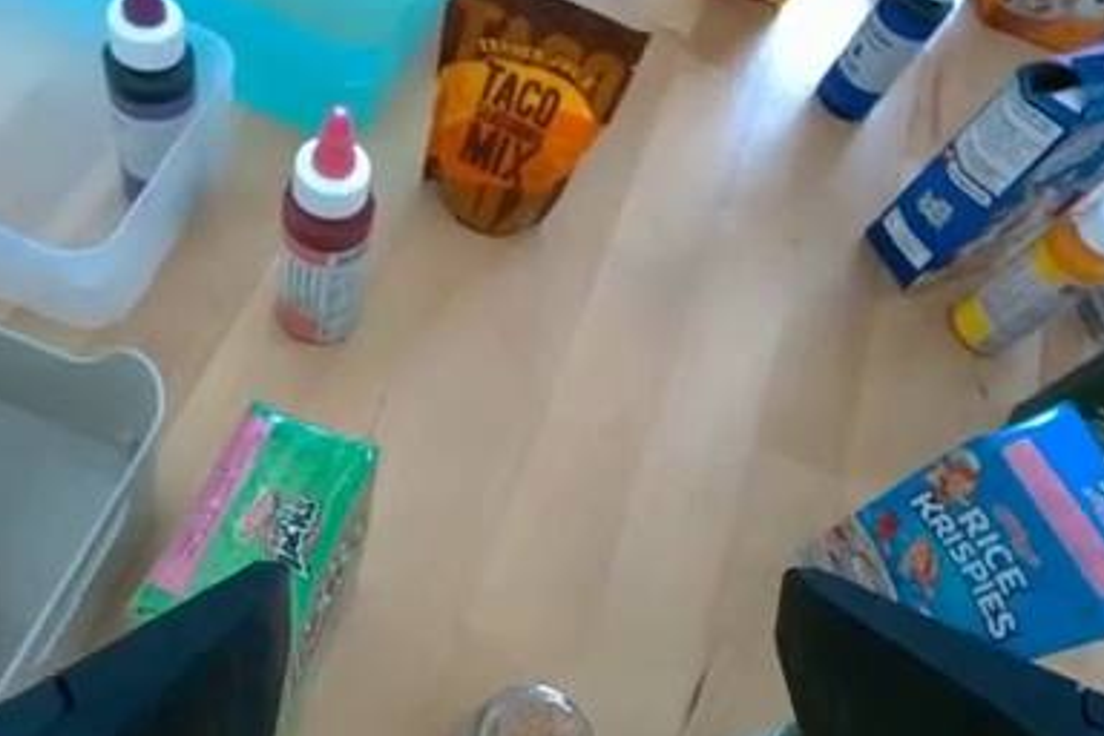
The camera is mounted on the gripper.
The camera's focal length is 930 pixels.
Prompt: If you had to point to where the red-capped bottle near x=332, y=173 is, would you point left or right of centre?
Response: left

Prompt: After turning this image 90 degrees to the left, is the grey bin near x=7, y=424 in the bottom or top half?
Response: bottom

